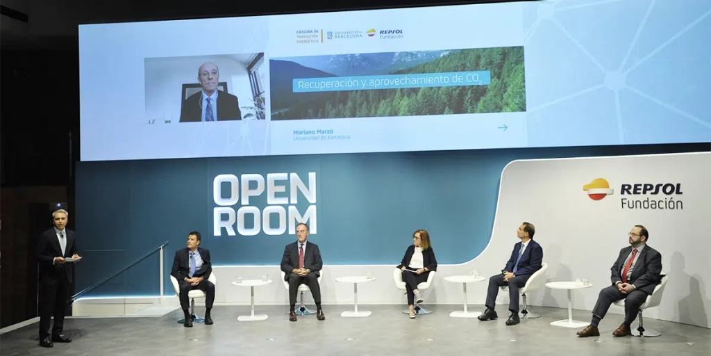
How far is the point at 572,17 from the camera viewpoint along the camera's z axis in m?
7.41

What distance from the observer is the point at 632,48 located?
7.30 metres

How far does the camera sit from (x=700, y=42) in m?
7.16

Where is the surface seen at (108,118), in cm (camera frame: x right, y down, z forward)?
(-307, -74, 795)

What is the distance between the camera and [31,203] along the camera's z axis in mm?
9008

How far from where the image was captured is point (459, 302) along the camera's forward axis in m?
7.99

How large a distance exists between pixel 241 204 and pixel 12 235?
10.9 feet

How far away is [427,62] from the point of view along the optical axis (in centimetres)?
764

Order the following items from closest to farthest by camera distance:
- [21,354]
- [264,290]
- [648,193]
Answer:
[21,354]
[648,193]
[264,290]

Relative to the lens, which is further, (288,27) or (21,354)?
(288,27)

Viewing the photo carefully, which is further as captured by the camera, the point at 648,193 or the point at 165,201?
the point at 165,201

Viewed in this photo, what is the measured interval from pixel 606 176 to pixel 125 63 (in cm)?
591

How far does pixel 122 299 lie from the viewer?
7781 millimetres

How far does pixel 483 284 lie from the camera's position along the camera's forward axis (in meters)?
7.97

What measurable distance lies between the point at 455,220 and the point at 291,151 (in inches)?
90.1

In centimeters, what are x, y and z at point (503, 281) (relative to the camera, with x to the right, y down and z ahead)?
(160, 112, 693)

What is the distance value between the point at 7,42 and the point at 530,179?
7282 millimetres

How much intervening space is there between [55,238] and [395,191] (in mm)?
4065

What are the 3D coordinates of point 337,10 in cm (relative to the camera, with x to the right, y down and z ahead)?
(-23, -205, 784)

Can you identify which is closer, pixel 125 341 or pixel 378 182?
pixel 125 341

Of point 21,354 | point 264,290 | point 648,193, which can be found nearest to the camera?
point 21,354

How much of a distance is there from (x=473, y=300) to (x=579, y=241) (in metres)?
1.50

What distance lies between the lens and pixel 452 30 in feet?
25.0
